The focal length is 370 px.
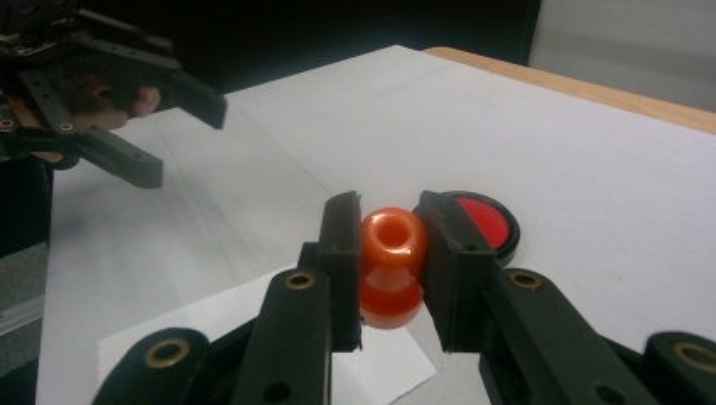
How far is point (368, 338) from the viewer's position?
0.622 ft

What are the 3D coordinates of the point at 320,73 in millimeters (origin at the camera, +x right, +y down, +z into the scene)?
(-52, -185, 521)

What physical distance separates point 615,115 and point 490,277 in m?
0.37

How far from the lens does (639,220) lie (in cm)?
23.7

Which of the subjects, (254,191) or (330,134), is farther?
(330,134)

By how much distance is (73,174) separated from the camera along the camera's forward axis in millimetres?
352

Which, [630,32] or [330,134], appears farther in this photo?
[630,32]

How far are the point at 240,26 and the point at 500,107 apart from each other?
47.0 cm

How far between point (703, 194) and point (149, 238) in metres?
0.39

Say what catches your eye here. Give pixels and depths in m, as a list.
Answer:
- orange stamp [389, 253]: 0.090 m

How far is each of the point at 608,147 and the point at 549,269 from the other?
0.16 metres

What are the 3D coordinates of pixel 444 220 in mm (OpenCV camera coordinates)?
(21, 4, 87)

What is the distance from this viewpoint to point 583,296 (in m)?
0.20

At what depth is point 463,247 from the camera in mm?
76

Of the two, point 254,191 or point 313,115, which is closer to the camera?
point 254,191

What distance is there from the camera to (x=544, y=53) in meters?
1.60

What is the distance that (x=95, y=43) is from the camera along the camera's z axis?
0.715ft

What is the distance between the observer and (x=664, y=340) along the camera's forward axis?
58mm
